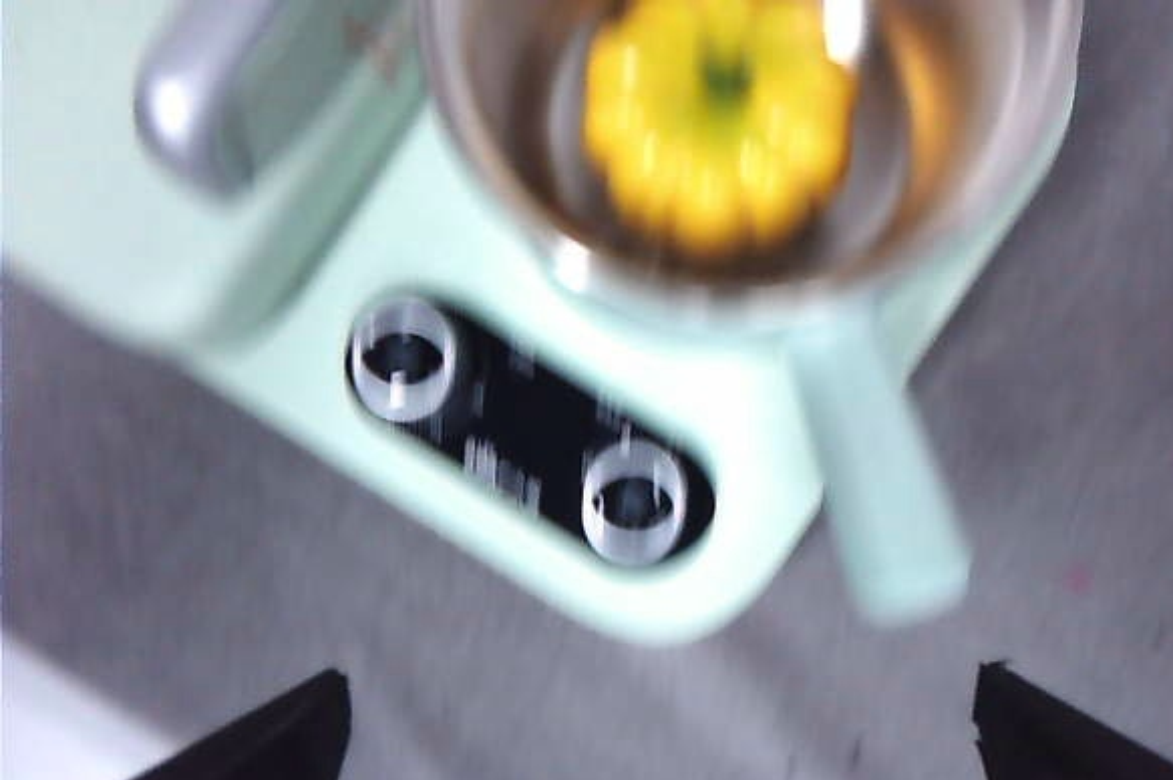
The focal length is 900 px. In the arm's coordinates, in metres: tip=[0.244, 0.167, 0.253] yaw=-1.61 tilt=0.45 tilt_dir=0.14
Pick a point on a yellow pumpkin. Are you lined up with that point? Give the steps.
Yellow pumpkin: pixel (721, 117)
Where the gripper would land: (703, 610)
Offset right in the picture ≈ 0.005 m
Offset up in the picture ≈ 0.135 m
Picture right, in the arm's axes = (cos(yaw), sin(yaw)) = (cos(-1.61), sin(-1.61)) = (-0.039, -0.999)
Picture up, in the arm's axes = (-sin(yaw), cos(yaw)) = (0.999, -0.039)
Move = offset right × picture right + offset up × picture up = 0.005 × (-0.039, -0.999) + 0.135 × (0.999, -0.039) = (0.135, -0.010) m
New position = tip + move = (0.244, 0.167) + (0.135, -0.010) = (0.379, 0.157) m
Length of the move = √(0.135² + (-0.010)²) = 0.135 m
Lined up (within 0.02 m)? 0.135 ≥ 0.02, so no
